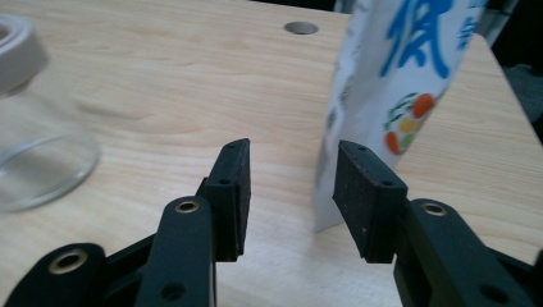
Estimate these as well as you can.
In this image, is the surface at (373, 206) over 100 mm away from the camera?

no

Work out how far the surface at (30, 255) is from the surface at (329, 59).

318 mm

Find the depth of the surface at (453, 219).

65 mm

Checking: how far is the surface at (329, 59) from my camera right now?

330 mm

How far is the surface at (26, 225) from me, looking through this camera?

167 mm

For this image, determine the depth of the surface at (30, 255).

155 mm

